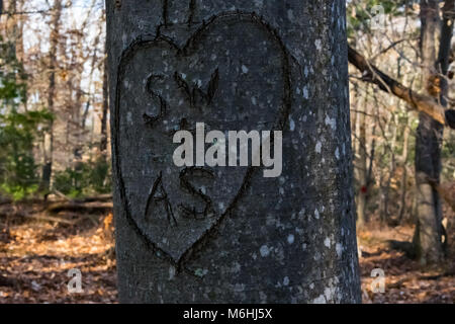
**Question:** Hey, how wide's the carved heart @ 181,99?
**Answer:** About 20.0 cm.

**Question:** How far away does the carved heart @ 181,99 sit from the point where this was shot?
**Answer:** About 95.7 cm.

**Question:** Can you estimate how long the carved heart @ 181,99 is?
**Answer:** About 29.0 cm.

